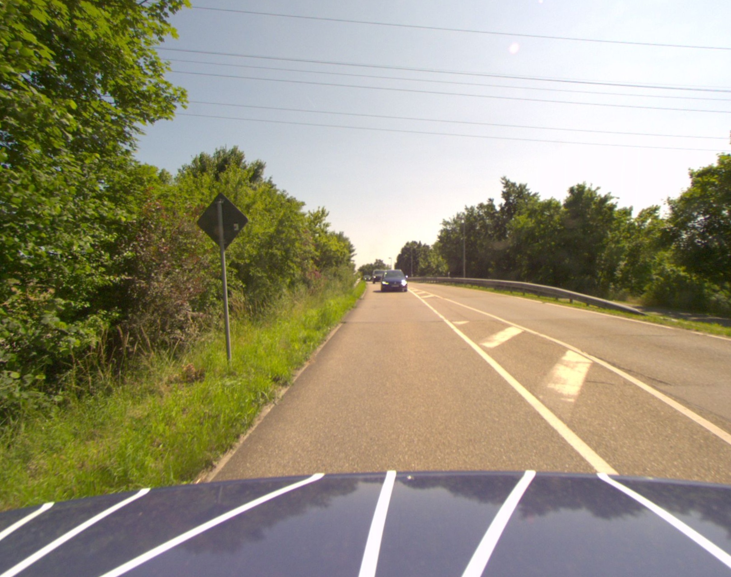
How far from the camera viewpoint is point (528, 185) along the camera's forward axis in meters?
41.8

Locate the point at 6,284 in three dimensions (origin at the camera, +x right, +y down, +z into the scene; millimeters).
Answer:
(-3543, -52, 4353)

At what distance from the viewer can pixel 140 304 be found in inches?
240

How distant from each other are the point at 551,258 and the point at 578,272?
8413mm

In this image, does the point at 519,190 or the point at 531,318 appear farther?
the point at 519,190

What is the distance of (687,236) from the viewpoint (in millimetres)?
17288

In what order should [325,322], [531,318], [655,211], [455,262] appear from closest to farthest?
[325,322]
[531,318]
[655,211]
[455,262]

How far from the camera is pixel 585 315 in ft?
44.0

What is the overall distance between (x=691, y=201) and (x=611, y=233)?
28.5 ft

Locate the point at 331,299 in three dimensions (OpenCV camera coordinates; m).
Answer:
(-1.59, 0.50, 21.01)

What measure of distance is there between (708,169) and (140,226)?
19.1m

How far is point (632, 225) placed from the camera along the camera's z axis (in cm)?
2383

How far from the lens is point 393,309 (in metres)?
16.7

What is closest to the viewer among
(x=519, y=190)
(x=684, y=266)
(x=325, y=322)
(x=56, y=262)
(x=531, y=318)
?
(x=56, y=262)

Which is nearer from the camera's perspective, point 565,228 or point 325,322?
point 325,322

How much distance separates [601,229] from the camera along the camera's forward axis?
88.9 ft

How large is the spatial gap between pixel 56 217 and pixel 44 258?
739mm

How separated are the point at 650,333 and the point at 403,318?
7.02 m

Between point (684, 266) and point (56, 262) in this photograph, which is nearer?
point (56, 262)

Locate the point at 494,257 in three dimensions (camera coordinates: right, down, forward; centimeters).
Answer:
(1391, -334, 4268)

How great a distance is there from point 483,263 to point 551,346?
40995mm

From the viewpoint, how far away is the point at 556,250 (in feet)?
109

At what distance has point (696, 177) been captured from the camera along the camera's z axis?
15.4 m
